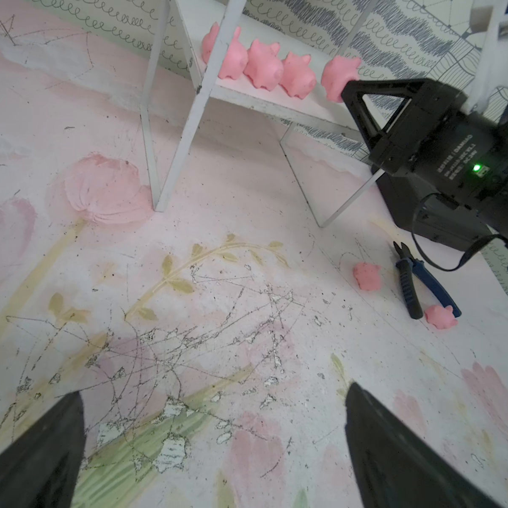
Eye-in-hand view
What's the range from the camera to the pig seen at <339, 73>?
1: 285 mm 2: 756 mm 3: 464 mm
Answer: 1
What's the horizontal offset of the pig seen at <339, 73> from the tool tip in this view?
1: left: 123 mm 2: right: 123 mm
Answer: 2
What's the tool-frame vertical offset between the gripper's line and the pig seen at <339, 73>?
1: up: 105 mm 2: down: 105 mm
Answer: 1
